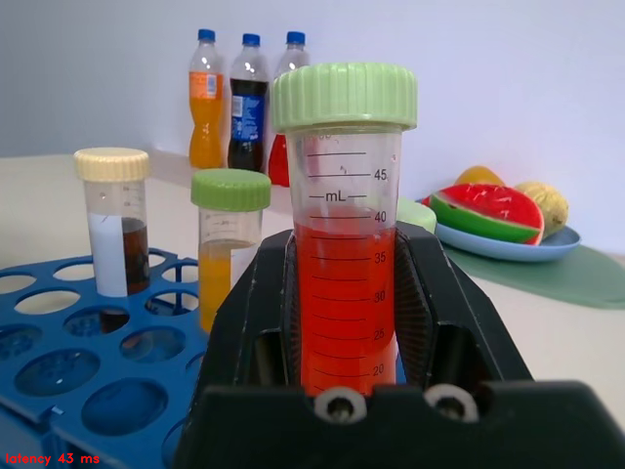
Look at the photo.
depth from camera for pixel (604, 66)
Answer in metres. 0.476
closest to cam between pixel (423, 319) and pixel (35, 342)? pixel (423, 319)
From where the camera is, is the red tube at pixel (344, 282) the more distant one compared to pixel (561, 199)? No
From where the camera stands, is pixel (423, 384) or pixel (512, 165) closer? pixel (423, 384)
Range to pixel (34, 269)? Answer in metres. 0.222
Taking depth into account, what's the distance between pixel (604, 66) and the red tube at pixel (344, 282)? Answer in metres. 0.570
